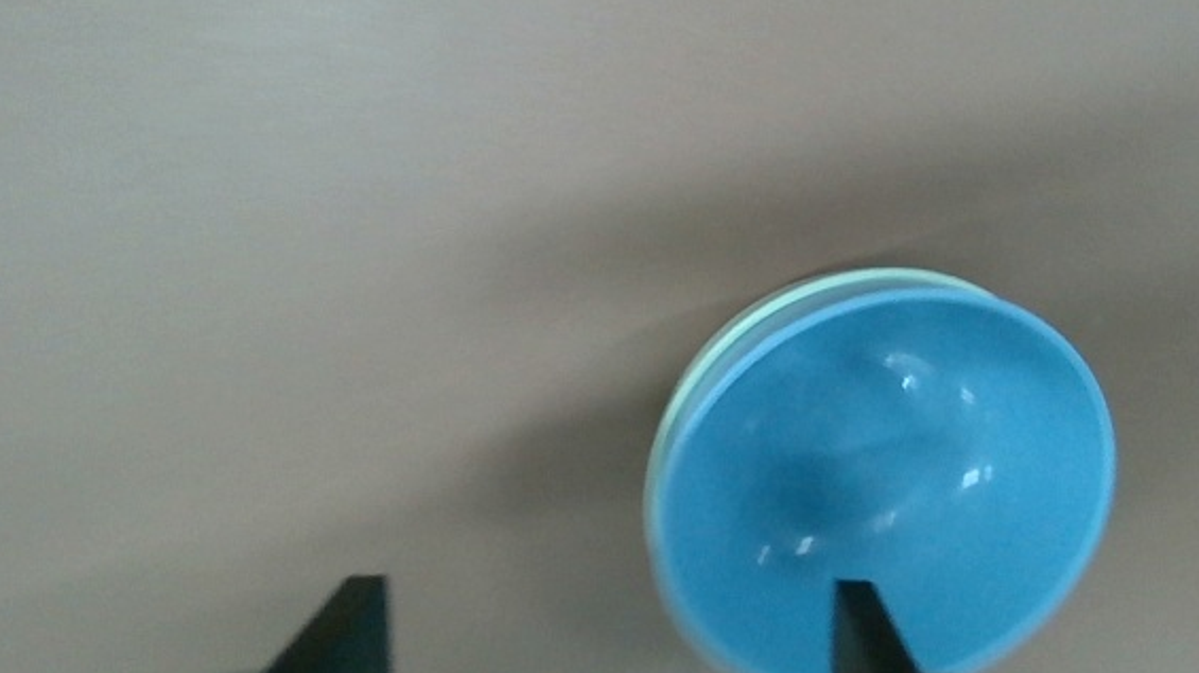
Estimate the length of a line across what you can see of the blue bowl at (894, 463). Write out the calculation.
Real size ≈ 13.8 cm
Edge pixels: (645, 524), (1112, 433)
Size in the image = √((1112 − 645)² + (524 − 433)²) = 476 px
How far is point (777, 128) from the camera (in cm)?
27.1
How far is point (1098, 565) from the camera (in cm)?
32.4
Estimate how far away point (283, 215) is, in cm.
25.7
